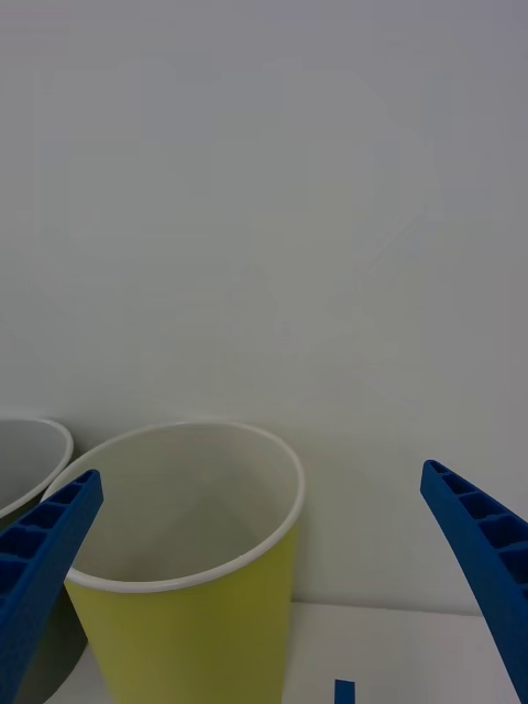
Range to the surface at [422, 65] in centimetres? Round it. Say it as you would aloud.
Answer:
thirty-one centimetres
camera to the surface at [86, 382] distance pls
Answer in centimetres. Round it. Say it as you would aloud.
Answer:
forty-five centimetres
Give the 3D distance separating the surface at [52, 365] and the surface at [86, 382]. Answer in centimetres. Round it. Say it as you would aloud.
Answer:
four centimetres
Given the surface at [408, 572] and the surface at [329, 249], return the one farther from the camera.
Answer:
the surface at [408, 572]
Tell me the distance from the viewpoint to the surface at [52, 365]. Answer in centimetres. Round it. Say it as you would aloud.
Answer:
forty-five centimetres
